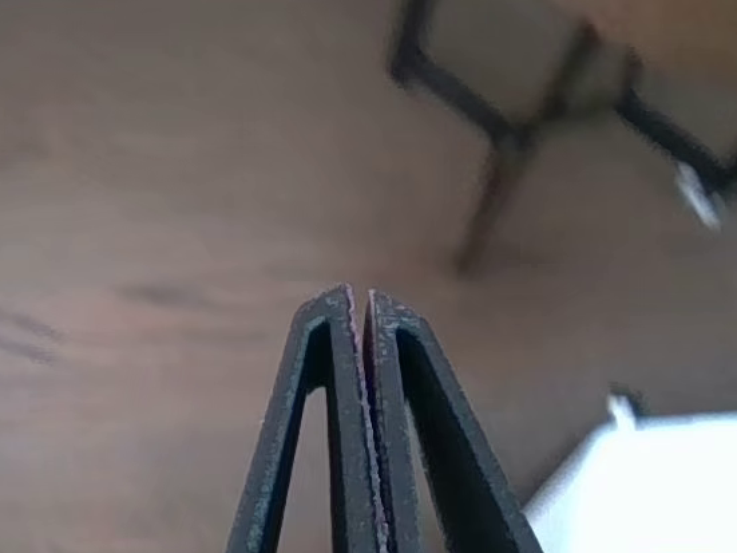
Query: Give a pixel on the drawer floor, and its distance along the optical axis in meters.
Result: Not in view.
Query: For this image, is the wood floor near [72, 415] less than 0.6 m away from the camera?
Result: No.
